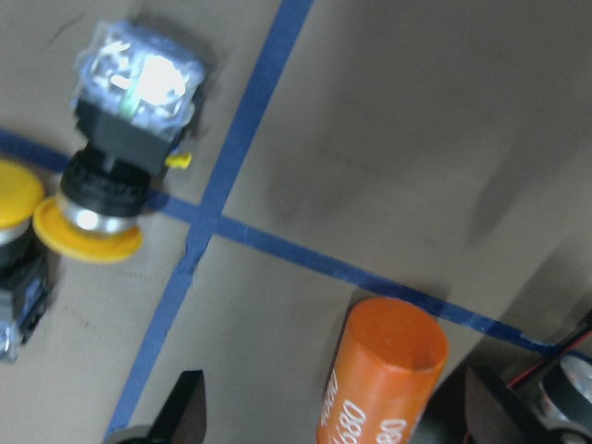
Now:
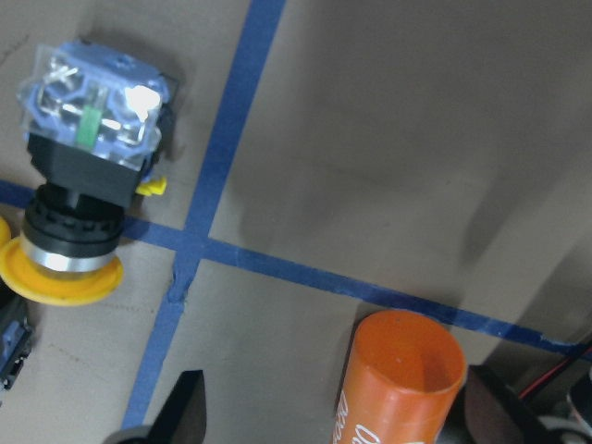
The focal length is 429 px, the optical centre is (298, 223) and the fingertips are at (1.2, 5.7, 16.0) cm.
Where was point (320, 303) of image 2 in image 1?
[318, 286]
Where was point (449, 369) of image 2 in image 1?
[433, 354]
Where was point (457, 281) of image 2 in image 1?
[446, 274]
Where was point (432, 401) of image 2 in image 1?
[416, 380]
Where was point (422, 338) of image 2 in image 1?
[410, 324]
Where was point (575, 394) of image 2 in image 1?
[547, 383]
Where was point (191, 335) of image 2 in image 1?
[196, 307]
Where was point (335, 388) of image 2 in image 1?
[326, 371]
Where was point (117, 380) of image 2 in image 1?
[123, 348]
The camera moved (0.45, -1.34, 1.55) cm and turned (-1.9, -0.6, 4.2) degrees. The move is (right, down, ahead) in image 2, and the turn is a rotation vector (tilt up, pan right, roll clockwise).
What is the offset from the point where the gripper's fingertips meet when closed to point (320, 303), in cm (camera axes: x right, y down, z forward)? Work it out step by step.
Match in image 1: (318, 286)
Lens distortion: small
Corrected for the turn = (318, 286) rotated by (1.9, 0.6, -4.2) degrees = (326, 270)
Shift in y = 270 - 303 = -33 px
Pixels from centre = 270 - 223 = 47 px
Depth = (focal length * move down - pixels from centre * move ahead) / shift = (429 * (-1.34) - 47 * 1.55) / (-33) = (-574.86 - 72.85) / (-33) = -647.71 / (-33) = 19.6 cm
Right of the camera = (x - centre x) * depth / focal length = (320 - 298) * 19.6 / 429 = 1.0 cm
Down from the camera = (y - centre y) * depth / focal length = (303 - 223) * 19.6 / 429 = 3.7 cm
Offset = (right, down, depth) - fingertips = (1.0, 3.7, 19.6) - (1.2, 5.7, 16.0) = (-0.2, -2.0, 3.6) cm
Would closing now pinch that exact spot? no
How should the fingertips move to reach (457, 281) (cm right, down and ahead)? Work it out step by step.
Match in image 1: (446, 274)
Lens distortion: small
Corrected for the turn = (446, 274) rotated by (1.9, 0.6, -4.2) degrees = (453, 249)
Shift in y = 249 - 281 = -32 px
Pixels from centre = 249 - 223 = 26 px
Depth = (focal length * move down - pixels from centre * move ahead) / shift = (429 * (-1.34) - 26 * 1.55) / (-32) = (-574.86 - 40.3) / (-32) = -615.16 / (-32) = 19.2 cm
Right of the camera = (x - centre x) * depth / focal length = (457 - 298) * 19.2 / 429 = 7.1 cm
Down from the camera = (y - centre y) * depth / focal length = (281 - 223) * 19.2 / 429 = 2.6 cm
Offset = (right, down, depth) - fingertips = (7.1, 2.6, 19.2) - (1.2, 5.7, 16.0) = (5.9, -3.1, 3.2) cm
Would closing now pinch that exact spot? no
